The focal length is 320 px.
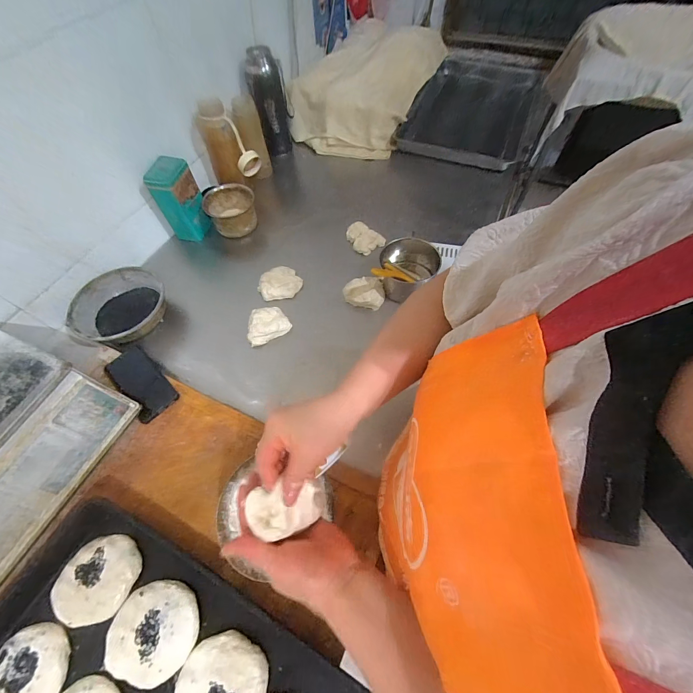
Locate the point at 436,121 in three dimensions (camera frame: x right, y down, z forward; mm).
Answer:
(293, -730, 1029)

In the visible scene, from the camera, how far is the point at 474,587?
0.654 ft

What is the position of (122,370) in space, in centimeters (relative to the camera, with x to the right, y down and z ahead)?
(-44.8, 4.8, 63.4)

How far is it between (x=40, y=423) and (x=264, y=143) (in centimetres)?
79.8

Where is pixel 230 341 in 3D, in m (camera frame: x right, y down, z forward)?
(-0.264, -0.010, 0.718)

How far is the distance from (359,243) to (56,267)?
0.636 m

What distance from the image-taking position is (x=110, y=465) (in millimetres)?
534

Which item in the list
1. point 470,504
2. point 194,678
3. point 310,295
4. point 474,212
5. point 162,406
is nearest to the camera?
point 470,504

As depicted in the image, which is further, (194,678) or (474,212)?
(474,212)

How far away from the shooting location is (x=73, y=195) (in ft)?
2.023

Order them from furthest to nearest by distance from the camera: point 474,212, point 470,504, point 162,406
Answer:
1. point 474,212
2. point 162,406
3. point 470,504

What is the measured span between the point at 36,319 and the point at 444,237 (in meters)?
0.907

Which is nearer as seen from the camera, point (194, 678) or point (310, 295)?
point (194, 678)

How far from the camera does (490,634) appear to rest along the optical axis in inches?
7.30

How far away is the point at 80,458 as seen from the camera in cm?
50.7

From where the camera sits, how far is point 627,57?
1.034m

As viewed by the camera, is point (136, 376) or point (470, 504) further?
point (136, 376)

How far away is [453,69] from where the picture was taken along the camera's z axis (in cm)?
96.3

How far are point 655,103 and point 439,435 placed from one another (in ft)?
4.947

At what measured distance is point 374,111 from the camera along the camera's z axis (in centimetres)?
83.7

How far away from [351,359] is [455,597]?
47.7 centimetres

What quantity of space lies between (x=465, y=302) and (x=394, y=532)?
250 mm

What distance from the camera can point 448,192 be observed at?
2.835ft
